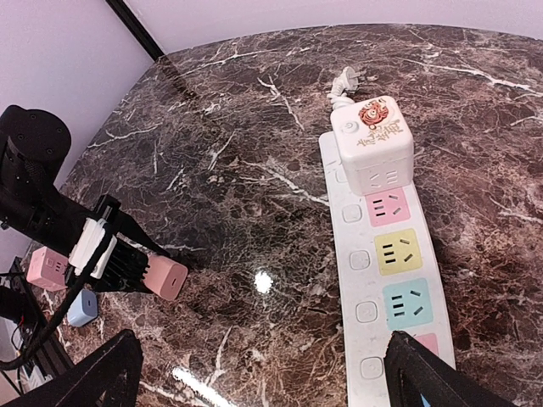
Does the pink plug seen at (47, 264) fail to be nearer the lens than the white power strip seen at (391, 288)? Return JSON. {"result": "yes"}
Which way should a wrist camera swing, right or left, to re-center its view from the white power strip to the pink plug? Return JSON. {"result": "left"}
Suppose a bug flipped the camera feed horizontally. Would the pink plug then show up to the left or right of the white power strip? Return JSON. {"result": "right"}
